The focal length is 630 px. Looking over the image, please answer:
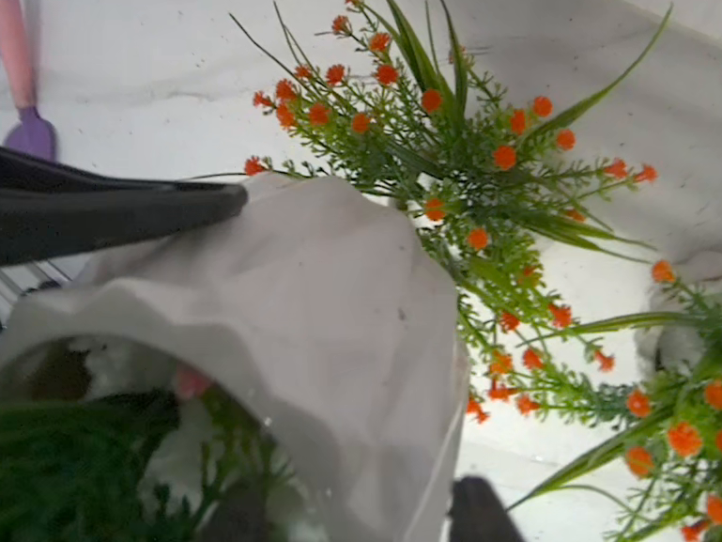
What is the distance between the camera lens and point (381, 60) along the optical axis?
0.263 metres

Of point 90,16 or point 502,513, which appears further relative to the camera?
point 90,16

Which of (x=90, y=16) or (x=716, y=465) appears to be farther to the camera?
(x=90, y=16)

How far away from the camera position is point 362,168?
0.916 ft

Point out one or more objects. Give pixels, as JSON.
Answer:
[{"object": "white ribbed pot", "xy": [321, 308]}]

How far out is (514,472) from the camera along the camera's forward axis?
0.421 meters

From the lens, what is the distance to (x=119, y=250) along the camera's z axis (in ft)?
0.409

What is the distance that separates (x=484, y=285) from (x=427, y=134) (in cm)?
6.3

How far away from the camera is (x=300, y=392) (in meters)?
0.098

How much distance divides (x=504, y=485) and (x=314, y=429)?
0.356m

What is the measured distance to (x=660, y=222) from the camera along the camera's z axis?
364 millimetres

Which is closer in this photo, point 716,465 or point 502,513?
point 502,513

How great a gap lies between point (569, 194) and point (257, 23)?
29.9 centimetres

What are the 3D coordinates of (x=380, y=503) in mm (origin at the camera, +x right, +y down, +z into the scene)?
(3, 32, 105)

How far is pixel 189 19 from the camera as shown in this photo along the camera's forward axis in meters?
0.493

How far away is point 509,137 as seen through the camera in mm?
256

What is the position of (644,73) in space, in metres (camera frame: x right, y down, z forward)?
(0.164, -0.108, 0.356)
